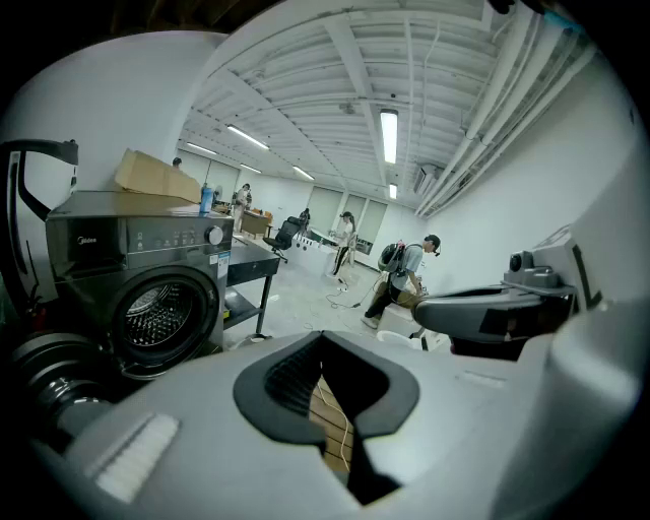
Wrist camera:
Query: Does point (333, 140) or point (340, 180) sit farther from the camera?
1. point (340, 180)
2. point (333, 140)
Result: 1. point (340, 180)
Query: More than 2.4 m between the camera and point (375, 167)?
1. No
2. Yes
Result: 2. Yes
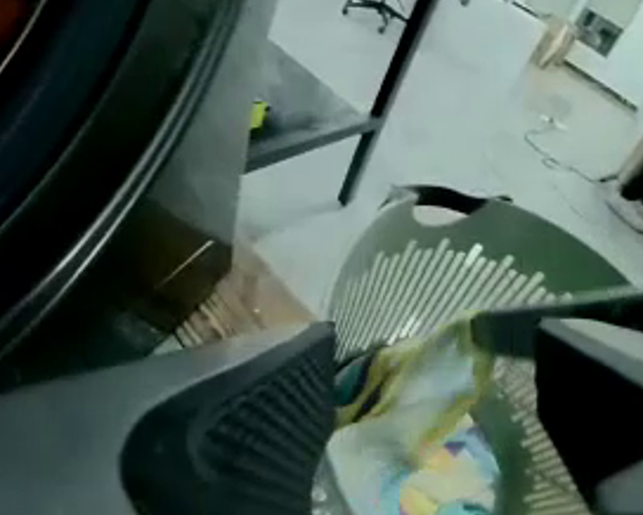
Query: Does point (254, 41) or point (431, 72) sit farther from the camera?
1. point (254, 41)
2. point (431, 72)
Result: 2. point (431, 72)
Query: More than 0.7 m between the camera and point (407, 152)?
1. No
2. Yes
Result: 2. Yes
